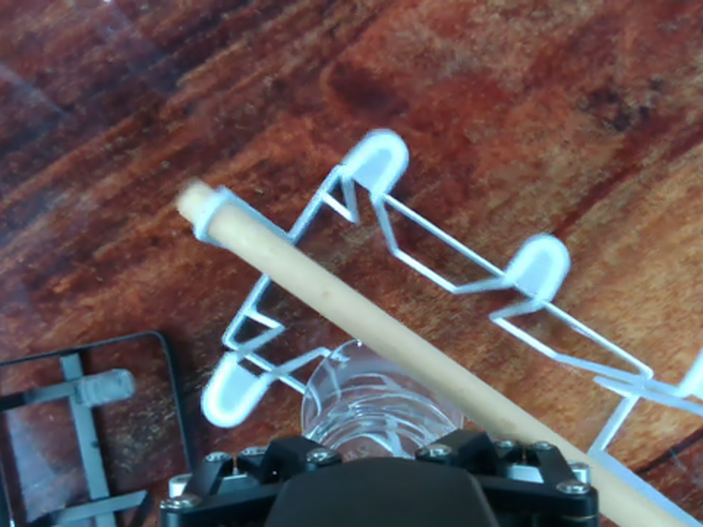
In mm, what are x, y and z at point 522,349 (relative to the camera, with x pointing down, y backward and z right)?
(55, -421, 110)

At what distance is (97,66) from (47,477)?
266 mm

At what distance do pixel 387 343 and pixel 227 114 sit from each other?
255 millimetres

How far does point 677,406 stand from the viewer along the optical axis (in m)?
0.414

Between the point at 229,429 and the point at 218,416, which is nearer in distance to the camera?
the point at 218,416

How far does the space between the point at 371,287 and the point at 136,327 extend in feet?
0.501

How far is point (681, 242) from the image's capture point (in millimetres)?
418

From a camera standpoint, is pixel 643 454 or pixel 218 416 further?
pixel 643 454

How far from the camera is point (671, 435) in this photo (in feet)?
1.358

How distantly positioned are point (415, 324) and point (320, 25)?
0.204 meters

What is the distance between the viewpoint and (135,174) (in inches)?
17.22

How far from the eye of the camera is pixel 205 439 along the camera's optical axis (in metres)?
0.427

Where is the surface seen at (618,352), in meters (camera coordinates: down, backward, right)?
(0.057, -0.415, 0.171)

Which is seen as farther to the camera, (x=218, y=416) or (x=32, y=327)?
(x=32, y=327)

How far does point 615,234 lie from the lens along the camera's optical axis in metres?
0.420

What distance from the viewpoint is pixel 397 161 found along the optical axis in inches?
10.40

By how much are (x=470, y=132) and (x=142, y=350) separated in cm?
25.4

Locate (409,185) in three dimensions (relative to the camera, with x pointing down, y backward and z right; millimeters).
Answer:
(-51, -429, 38)

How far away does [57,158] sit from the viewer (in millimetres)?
440

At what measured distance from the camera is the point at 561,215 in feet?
1.387

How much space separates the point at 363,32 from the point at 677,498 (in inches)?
14.22
